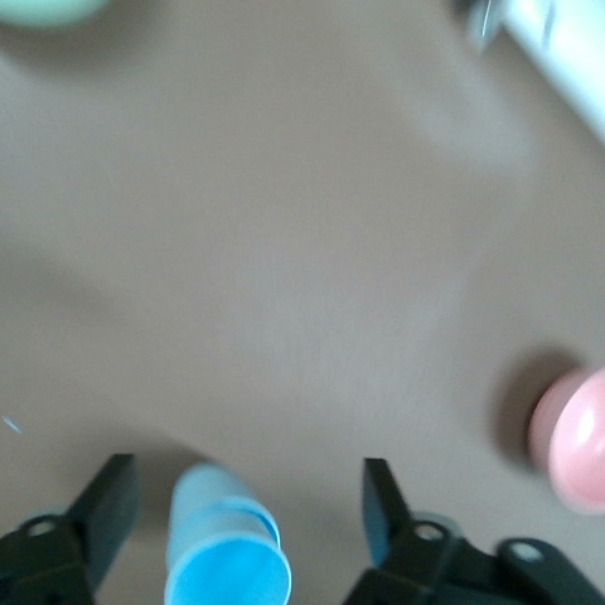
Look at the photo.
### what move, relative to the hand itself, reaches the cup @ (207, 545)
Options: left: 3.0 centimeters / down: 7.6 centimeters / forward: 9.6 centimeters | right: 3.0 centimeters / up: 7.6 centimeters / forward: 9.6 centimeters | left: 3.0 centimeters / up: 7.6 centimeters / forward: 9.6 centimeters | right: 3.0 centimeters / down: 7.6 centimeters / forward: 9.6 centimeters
left: 3.0 centimeters / down: 7.6 centimeters / forward: 9.6 centimeters

